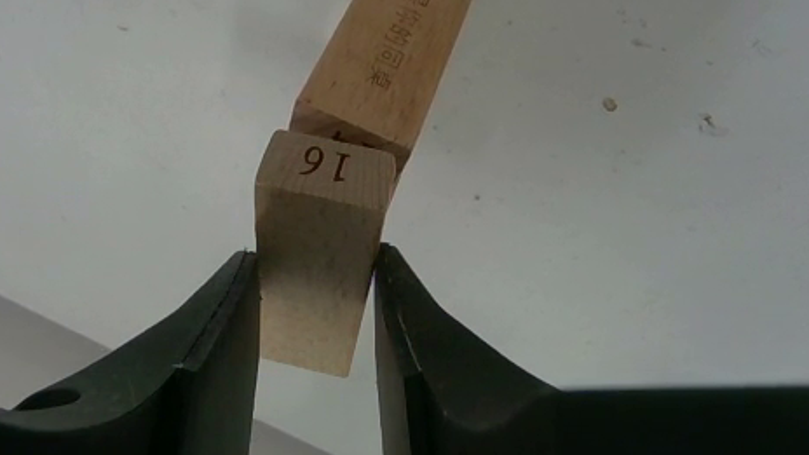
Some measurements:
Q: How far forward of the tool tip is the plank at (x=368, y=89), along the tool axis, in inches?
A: 0.8 inches.
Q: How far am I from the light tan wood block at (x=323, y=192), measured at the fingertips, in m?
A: 0.027 meters.
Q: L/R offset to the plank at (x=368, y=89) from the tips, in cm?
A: Right by 1.0 centimeters.
